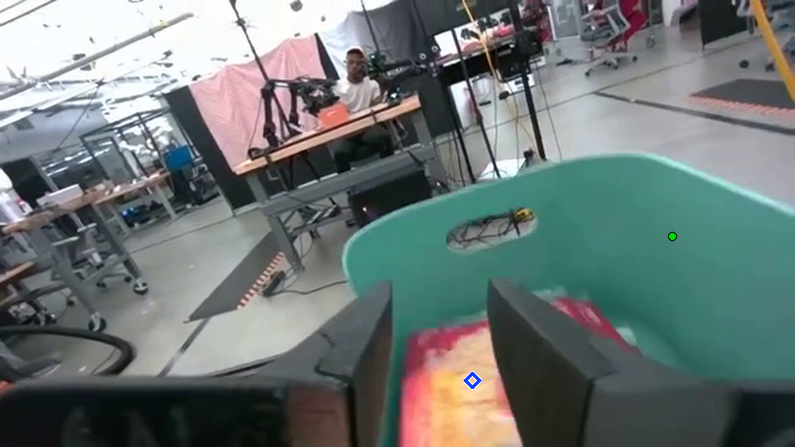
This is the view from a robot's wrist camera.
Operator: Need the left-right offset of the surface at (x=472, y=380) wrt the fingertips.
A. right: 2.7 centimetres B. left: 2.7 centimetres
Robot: A
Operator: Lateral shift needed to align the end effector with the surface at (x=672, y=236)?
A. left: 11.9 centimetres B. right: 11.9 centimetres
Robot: B
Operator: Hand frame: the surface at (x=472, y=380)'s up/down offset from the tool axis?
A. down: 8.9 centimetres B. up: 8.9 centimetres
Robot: A
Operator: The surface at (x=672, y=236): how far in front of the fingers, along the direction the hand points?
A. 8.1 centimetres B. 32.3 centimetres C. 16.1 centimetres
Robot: A
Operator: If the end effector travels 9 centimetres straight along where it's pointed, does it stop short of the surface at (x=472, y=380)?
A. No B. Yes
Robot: A
